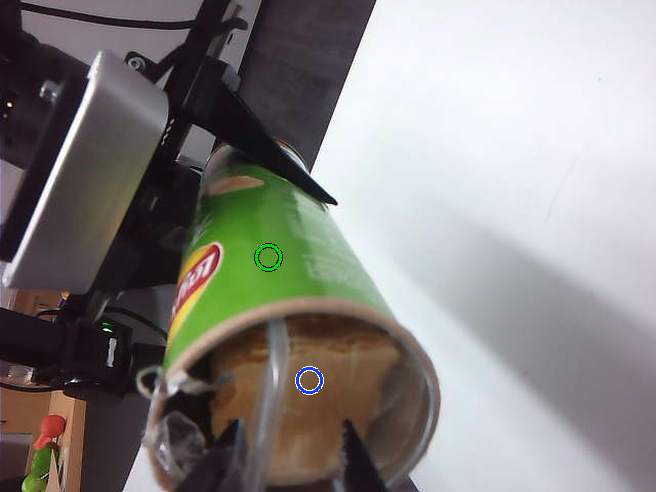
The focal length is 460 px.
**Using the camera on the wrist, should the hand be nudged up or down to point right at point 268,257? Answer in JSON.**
{"value": "up"}

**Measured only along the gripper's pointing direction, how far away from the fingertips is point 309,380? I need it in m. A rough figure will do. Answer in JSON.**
{"value_m": 0.02}

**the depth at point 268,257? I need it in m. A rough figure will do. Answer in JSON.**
{"value_m": 0.13}

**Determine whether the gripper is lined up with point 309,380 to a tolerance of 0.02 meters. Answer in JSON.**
{"value": true}

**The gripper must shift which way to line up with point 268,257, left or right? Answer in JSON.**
{"value": "left"}

